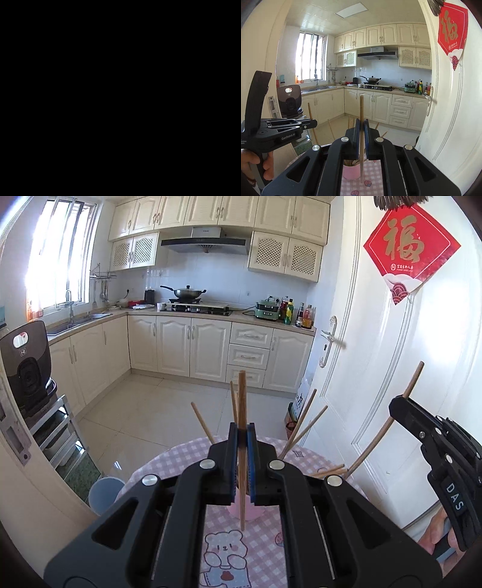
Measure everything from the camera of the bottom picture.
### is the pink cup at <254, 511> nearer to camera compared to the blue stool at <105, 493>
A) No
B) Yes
B

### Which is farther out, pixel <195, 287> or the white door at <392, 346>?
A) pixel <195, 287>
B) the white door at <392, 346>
A

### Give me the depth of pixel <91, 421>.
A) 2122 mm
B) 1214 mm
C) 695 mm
B

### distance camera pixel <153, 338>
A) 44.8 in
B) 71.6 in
B

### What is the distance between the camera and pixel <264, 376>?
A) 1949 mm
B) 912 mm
A

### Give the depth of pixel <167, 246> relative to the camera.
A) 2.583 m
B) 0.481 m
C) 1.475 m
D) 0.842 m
C

